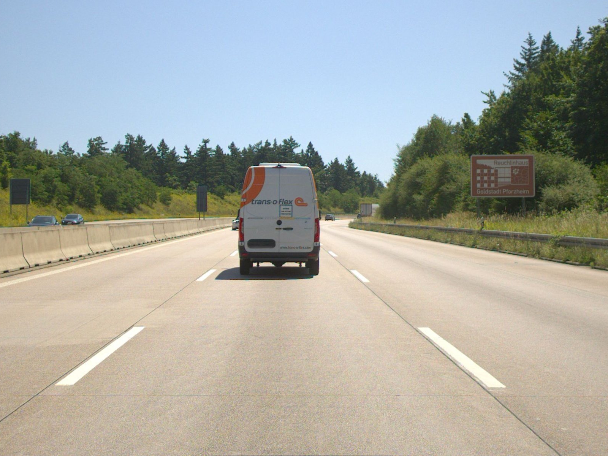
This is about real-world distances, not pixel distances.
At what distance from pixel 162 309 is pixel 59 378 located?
801 centimetres

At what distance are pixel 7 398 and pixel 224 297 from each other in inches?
487

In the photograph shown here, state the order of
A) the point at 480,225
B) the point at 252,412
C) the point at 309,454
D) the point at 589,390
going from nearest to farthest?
the point at 309,454 < the point at 252,412 < the point at 589,390 < the point at 480,225

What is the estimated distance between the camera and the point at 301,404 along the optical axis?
10.2 m

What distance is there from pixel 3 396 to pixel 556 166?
67840mm

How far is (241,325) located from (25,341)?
131 inches

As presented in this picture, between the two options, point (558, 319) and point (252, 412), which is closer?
point (252, 412)

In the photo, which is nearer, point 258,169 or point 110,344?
point 110,344

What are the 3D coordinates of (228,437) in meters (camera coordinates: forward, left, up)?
(8.73, 0.51, -1.40)

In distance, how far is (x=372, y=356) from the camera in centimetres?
1354

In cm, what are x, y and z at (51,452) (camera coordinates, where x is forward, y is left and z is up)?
(810, 157, -138)

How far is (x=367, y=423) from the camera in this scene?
9218 mm

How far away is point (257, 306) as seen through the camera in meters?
20.5

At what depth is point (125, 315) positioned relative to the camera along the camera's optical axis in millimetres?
18539

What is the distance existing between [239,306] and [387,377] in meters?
8.73

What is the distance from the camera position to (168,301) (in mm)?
21556

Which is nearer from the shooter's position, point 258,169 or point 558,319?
point 558,319

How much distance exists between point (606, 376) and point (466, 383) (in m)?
1.48

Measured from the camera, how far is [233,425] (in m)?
9.07

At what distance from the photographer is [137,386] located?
11.1 metres

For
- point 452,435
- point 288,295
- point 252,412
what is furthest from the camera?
point 288,295

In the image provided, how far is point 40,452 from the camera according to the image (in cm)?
807

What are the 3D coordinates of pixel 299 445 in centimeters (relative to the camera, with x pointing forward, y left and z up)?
(836, 3, -138)
